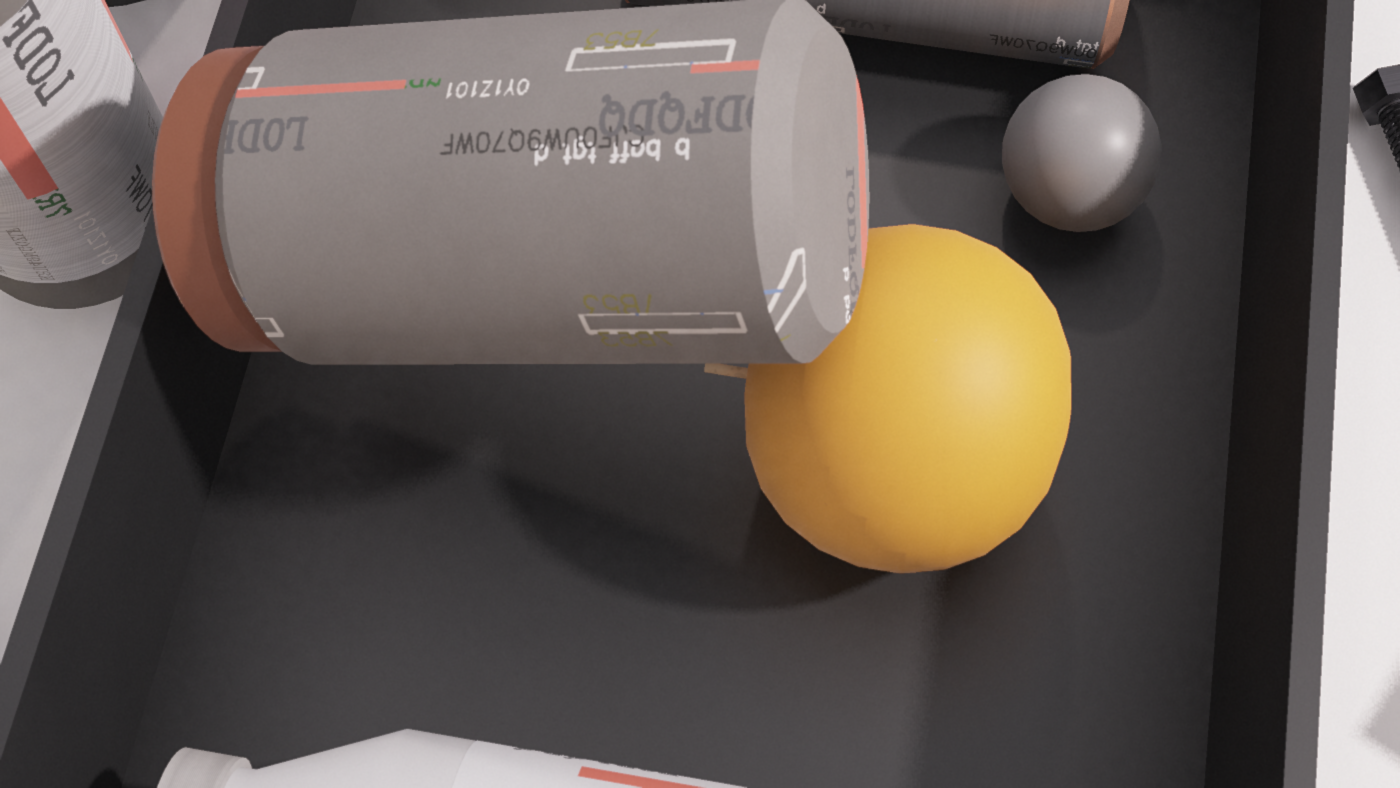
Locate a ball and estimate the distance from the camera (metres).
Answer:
(1081,153), 0.469 metres

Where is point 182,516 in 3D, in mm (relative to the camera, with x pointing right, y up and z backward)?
(-124, -29, -458)

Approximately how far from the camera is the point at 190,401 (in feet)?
1.479

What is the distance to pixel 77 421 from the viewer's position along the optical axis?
0.486 metres

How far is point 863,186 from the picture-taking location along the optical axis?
0.406 m

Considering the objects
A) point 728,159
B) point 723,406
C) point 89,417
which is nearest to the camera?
point 728,159

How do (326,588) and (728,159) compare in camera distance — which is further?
(326,588)

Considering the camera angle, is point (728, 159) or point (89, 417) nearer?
point (728, 159)

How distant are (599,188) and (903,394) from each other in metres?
0.083

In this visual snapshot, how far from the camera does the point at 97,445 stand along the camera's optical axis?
0.402 metres

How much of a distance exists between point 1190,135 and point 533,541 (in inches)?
8.14

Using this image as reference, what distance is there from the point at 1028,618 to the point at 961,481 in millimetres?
69

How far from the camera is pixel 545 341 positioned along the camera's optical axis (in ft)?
1.259

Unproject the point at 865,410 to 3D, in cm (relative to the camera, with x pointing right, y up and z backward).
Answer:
(3.5, -0.3, -40.2)

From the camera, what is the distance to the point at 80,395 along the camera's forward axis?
1.605 ft

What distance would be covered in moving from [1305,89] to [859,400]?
14.1 centimetres

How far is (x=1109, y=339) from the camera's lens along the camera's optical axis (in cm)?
48.9

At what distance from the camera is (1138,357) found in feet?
1.596
